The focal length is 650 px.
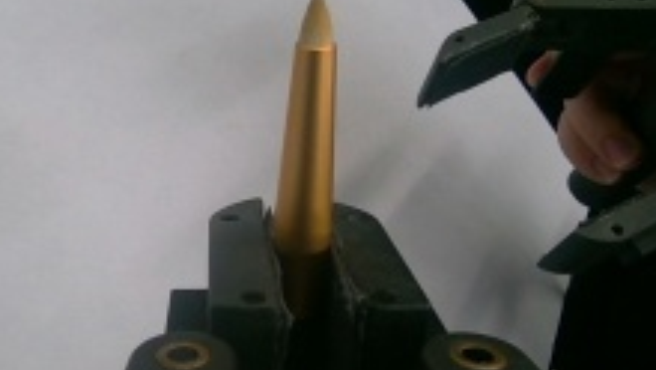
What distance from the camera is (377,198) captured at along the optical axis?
1.002 ft

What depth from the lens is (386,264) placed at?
91 millimetres

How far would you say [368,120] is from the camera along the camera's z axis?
33.2 centimetres

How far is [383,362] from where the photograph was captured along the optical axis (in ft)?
0.261

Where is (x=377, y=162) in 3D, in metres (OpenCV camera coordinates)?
(0.022, -0.010, 0.320)

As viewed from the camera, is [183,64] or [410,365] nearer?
[410,365]

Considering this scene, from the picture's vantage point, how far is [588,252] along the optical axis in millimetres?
193

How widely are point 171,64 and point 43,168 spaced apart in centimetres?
7.8

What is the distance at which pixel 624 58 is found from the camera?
0.904 feet

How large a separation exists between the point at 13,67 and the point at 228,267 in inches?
5.43

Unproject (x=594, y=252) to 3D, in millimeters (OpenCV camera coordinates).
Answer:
(73, 19, 194)

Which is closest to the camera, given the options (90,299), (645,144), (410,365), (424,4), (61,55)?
(410,365)

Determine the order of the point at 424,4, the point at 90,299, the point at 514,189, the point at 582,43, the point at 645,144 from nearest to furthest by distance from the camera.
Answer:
the point at 90,299
the point at 582,43
the point at 645,144
the point at 514,189
the point at 424,4

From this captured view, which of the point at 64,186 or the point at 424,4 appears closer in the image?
the point at 64,186

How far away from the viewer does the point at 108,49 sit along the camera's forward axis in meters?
0.222

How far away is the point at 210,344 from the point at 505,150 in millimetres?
388

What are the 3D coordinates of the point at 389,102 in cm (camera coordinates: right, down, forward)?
(3.0, -4.2, 35.6)

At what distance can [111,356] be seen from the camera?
16.8 centimetres

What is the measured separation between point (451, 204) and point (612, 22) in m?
0.137

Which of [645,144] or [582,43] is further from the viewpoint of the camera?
[645,144]

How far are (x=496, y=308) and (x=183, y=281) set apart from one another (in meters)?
0.194

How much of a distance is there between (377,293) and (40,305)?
0.113 meters

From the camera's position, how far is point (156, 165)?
8.40 inches
